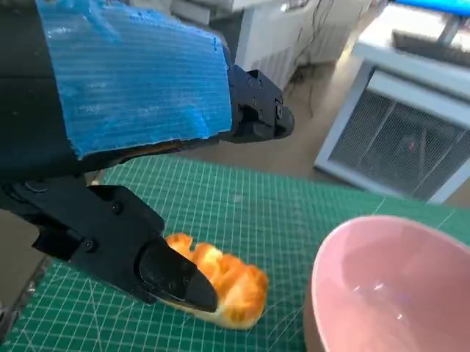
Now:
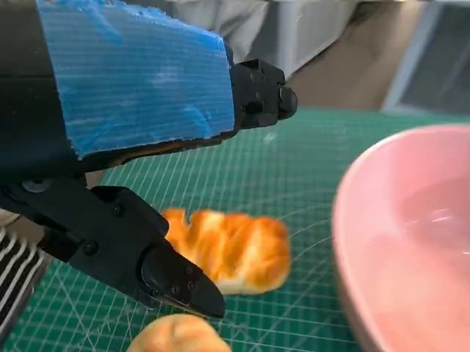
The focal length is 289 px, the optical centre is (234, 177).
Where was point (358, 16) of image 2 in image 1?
[297, 77]
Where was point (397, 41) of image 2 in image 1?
[328, 104]
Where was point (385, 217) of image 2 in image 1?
[336, 281]
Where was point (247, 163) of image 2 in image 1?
[218, 221]
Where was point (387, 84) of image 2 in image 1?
[319, 140]
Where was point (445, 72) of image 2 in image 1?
[365, 140]
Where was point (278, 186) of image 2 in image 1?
[246, 246]
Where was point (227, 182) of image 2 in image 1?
[200, 239]
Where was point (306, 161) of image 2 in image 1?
[269, 223]
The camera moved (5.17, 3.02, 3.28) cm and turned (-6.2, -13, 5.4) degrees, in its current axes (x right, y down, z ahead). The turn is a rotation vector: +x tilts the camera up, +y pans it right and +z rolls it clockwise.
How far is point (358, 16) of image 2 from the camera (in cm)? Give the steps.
Match in image 1: (297, 77)
Lens distortion: small
Without the rotation = (297, 77) rotated by (6.2, 13, -5.4) degrees = (363, 21)
Disparity in x = 363 − 358 = 5 px, too small to triangulate
Estimated depth ≈ 229.8 cm
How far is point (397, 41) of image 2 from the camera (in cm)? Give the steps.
Match in image 1: (328, 104)
Lens distortion: small
Without the rotation = (328, 104) rotated by (6.2, 13, -5.4) degrees = (403, 46)
Disparity in x = 403 − 397 = 6 px, too small to triangulate
Estimated depth ≈ 198.6 cm
